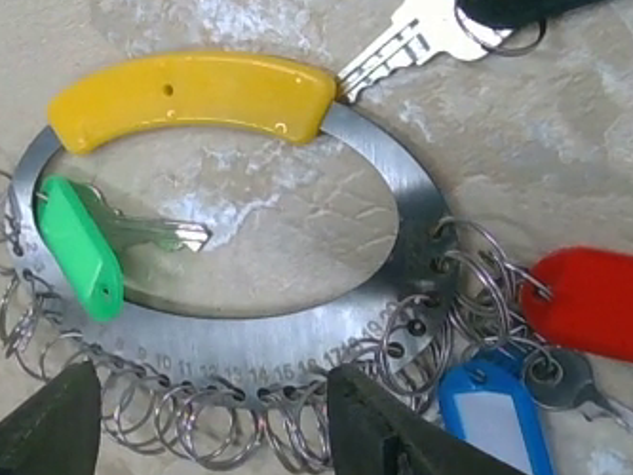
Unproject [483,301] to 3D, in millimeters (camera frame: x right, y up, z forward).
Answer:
(36, -14, 171)

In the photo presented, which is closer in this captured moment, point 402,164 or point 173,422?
point 402,164

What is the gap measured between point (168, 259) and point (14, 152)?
0.059 m

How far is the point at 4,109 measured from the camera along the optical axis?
21.2 centimetres

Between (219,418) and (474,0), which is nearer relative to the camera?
(474,0)

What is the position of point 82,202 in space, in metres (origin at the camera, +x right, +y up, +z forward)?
(-0.066, 0.010, 0.205)

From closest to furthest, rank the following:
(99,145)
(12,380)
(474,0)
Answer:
(474,0) < (99,145) < (12,380)

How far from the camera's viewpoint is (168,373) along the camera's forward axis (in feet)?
0.696

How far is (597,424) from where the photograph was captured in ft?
0.555

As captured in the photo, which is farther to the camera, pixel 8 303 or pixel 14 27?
pixel 8 303

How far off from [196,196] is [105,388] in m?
0.075

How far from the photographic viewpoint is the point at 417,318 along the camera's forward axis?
178 millimetres

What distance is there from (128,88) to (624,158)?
4.42 inches

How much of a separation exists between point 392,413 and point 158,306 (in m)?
0.111

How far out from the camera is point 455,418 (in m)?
0.174

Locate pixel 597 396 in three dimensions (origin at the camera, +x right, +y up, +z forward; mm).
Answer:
(59, -34, 166)

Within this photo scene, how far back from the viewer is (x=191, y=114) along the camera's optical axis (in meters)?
0.180

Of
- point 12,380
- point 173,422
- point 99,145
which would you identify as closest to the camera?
point 99,145

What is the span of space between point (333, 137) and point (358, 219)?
0.020 m

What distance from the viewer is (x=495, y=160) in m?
0.163

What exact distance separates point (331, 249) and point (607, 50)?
0.232 ft

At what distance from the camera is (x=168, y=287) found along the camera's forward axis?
20.5 centimetres

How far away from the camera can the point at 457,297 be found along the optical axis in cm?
17.3
